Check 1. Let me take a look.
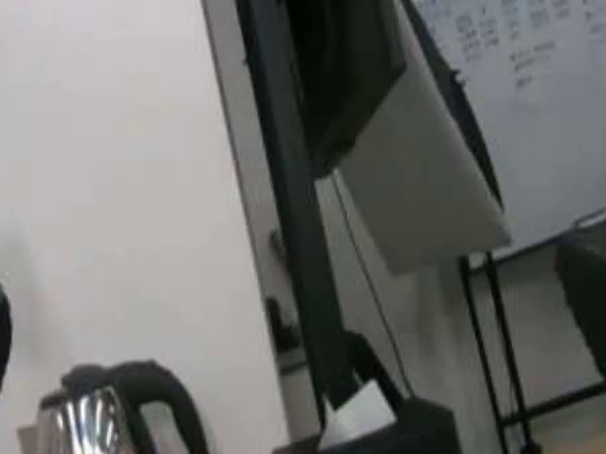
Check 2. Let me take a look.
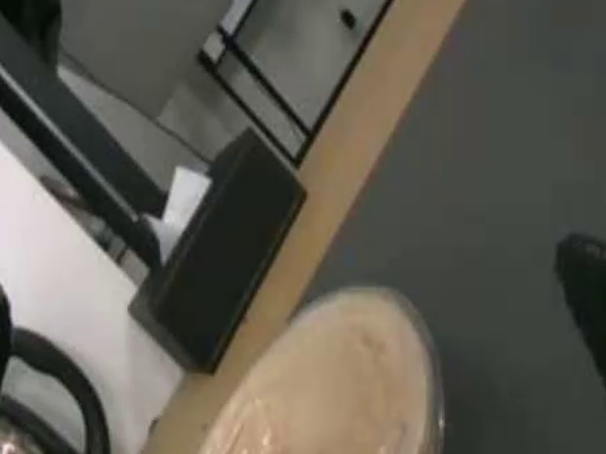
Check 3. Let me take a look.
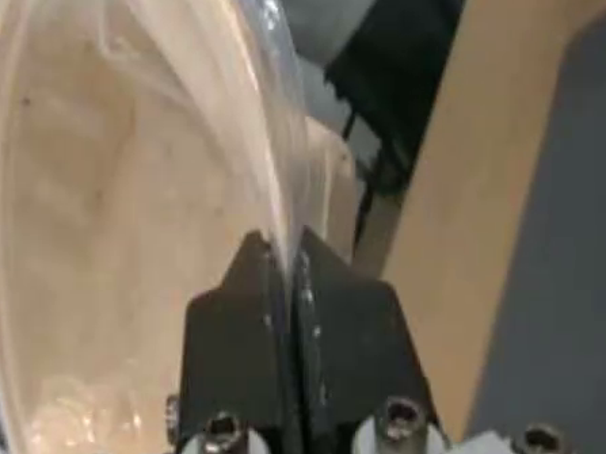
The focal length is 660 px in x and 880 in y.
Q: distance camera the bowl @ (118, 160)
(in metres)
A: 0.18 metres
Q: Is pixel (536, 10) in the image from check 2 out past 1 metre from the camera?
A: no
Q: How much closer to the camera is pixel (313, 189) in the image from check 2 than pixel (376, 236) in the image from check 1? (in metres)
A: 1.41 metres
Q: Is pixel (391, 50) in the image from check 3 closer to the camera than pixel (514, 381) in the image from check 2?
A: no
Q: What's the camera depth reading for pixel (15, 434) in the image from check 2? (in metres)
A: 0.63 metres
